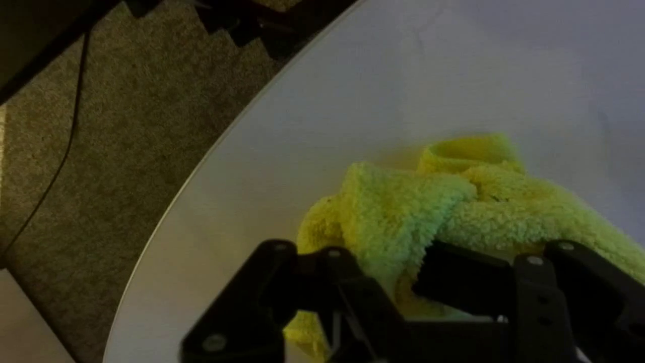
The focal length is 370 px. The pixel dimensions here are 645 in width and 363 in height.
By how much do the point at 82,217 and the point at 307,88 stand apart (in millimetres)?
1399

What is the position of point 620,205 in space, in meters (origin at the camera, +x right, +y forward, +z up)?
(0.152, 0.191, -0.011)

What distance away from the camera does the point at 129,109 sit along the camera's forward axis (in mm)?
1130

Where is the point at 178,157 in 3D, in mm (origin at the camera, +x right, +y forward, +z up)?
(-453, 1148, 82)

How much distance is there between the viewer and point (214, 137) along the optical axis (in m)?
1.10

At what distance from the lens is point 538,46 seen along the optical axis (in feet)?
0.59

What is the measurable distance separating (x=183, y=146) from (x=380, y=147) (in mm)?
1031

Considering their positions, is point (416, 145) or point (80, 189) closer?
point (416, 145)

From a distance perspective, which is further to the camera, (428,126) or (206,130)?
(206,130)

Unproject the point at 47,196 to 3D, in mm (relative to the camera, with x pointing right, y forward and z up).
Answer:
(-990, 1326, -48)

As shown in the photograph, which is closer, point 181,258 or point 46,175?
point 181,258

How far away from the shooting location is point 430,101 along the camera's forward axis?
0.653 ft

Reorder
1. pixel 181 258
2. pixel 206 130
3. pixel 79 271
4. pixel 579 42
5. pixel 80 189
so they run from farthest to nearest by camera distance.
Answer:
pixel 79 271 > pixel 80 189 > pixel 206 130 > pixel 181 258 > pixel 579 42

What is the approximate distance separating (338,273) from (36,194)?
1.60m

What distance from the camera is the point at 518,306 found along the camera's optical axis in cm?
8.8

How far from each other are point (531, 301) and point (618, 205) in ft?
0.47

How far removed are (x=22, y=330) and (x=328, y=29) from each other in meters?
1.82

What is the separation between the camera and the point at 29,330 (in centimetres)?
145.2

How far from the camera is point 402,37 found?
193mm

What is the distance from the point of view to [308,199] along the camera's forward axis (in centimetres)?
23.6

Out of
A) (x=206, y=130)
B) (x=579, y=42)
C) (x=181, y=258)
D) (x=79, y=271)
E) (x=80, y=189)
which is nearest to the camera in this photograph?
(x=579, y=42)

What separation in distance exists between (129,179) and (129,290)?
1.03 meters

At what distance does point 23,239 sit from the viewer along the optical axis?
4.654 feet
